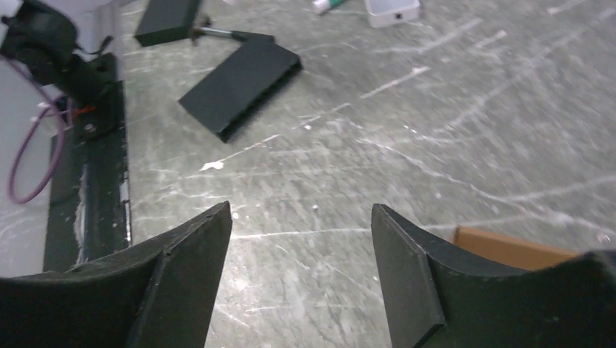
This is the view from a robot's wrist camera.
Query: Please estimate the fingertips' distance from the box at 527,255. [inches] Tell me briefly.
Result: Distance is 7.8 inches.
